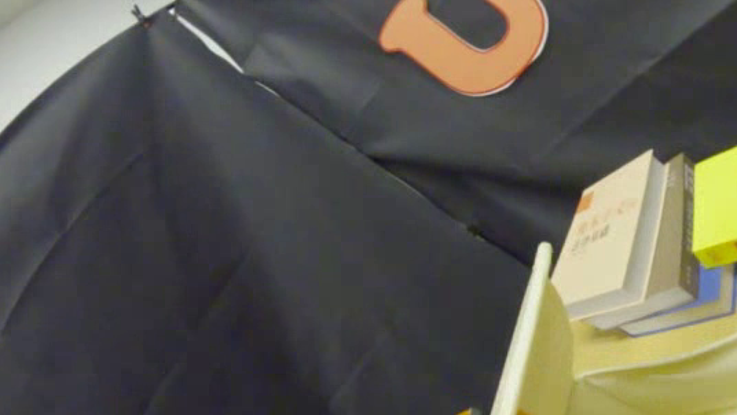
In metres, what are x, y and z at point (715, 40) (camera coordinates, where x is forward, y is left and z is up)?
(0.507, -0.536, 0.332)

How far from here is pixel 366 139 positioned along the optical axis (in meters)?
1.088

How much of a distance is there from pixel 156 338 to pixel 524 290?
2.864ft

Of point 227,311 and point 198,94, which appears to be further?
point 198,94

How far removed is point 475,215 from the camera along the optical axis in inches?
41.95

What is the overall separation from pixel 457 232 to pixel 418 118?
325 mm

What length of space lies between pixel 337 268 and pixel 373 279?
3.32 inches

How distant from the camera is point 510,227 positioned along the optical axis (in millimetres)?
1041

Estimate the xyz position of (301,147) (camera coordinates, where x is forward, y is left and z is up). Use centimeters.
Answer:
(107.9, 17.0, 16.5)

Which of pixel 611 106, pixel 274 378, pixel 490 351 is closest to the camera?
pixel 611 106

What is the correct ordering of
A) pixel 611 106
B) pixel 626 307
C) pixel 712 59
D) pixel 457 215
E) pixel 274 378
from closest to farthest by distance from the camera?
pixel 626 307 → pixel 712 59 → pixel 611 106 → pixel 274 378 → pixel 457 215

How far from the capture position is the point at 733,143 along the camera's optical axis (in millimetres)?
595

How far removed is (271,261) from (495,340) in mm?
552

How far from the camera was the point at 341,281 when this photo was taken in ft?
3.162

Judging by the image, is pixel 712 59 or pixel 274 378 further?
pixel 274 378

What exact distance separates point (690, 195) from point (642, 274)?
0.583 ft

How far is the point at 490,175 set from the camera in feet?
3.174

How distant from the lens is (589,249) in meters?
0.552

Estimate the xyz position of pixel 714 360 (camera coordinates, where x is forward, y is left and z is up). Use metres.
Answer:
(0.206, -0.216, -0.119)

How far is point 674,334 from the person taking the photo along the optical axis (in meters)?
0.430

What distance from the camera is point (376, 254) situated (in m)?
1.002

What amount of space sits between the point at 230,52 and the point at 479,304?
1030 mm

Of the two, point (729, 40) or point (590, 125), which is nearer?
point (729, 40)
